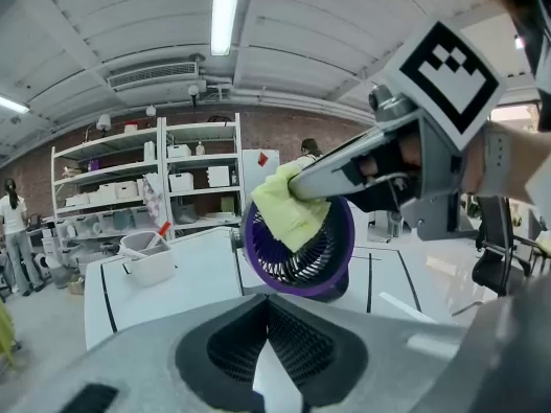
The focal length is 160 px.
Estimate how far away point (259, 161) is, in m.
2.064
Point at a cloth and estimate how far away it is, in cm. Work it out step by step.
Position in the image: (293, 221)
Edge pixels: (268, 176), (313, 235)
Apparent size = sqrt((313 - 268)^2 + (235 - 176)^2) = 74 px
Actual size ≈ 8.1 cm
Depth = focal length * actual size / apparent size = 160 * 8.1 / 74 = 17.5 cm
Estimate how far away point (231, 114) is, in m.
2.427
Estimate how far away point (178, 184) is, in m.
1.789
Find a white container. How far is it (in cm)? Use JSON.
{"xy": [179, 182], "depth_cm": 178.9}
